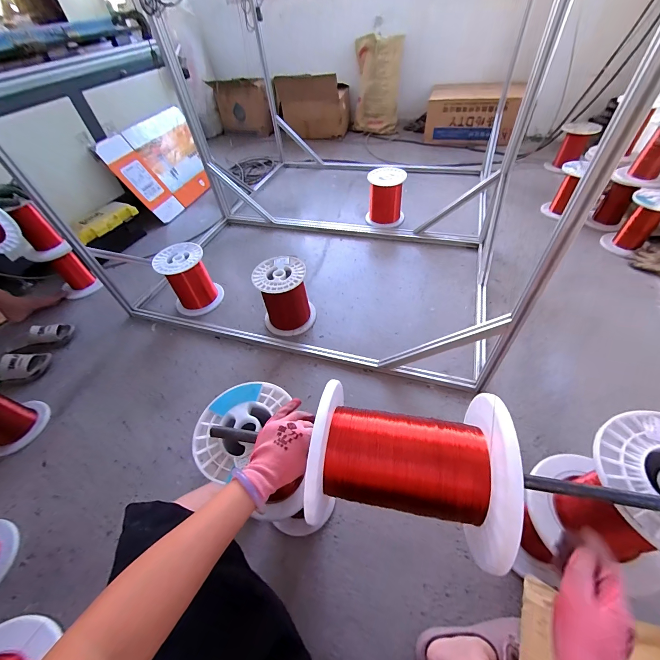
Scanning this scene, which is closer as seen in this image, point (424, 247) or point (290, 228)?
point (424, 247)

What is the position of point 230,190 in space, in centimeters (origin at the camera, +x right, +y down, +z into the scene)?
(-56.1, -78.6, 170.8)

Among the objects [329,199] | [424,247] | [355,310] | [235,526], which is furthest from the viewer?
[329,199]

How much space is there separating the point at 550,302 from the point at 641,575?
901 millimetres

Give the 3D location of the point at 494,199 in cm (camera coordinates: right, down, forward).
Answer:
(66.3, -52.6, 122.2)

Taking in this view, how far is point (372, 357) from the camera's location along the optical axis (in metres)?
1.109

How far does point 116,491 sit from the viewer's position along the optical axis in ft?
2.784

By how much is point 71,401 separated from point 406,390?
115.3 centimetres

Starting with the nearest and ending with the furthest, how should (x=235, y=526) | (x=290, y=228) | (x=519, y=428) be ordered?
(x=235, y=526) → (x=519, y=428) → (x=290, y=228)

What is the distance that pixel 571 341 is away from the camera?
41.00 inches

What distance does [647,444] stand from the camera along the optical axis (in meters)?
0.421

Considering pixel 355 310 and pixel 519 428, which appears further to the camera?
pixel 355 310

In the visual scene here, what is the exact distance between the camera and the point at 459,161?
224.5 centimetres

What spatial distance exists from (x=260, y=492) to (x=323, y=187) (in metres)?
2.023

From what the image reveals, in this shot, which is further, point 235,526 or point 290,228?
point 290,228

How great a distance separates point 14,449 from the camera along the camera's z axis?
37.88 inches

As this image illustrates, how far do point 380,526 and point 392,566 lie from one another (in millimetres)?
82

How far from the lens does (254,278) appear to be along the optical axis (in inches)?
41.54

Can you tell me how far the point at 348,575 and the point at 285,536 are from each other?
17.1 centimetres

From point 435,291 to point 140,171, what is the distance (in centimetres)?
174.0

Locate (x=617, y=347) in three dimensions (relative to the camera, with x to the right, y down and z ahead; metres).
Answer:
(0.957, 0.057, 1.006)

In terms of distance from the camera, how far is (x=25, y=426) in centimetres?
100.5

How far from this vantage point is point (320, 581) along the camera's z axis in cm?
69.2
